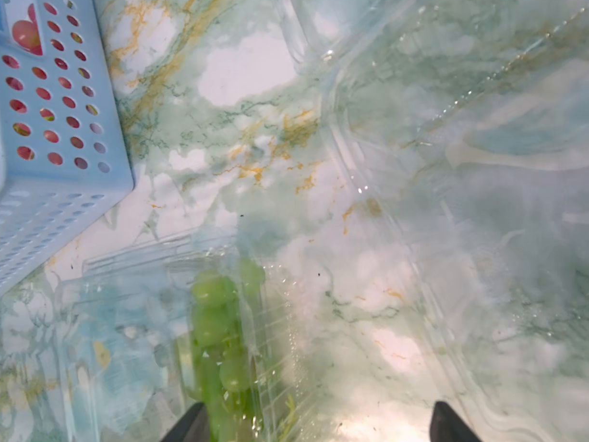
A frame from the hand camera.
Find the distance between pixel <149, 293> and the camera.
around 24.5 cm

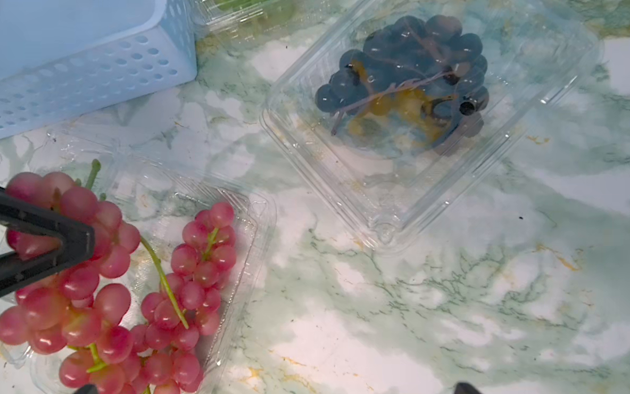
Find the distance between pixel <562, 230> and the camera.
around 26.3 cm

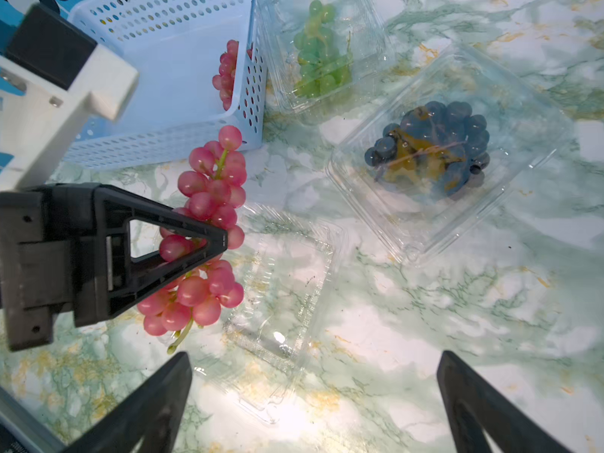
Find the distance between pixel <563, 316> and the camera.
around 21.5 cm

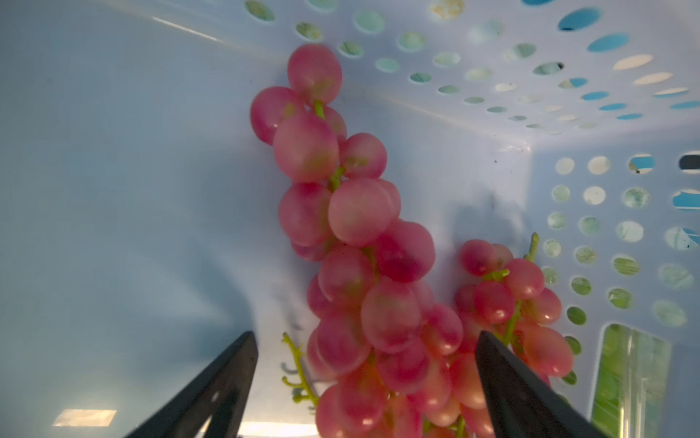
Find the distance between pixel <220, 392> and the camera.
around 7.5 cm

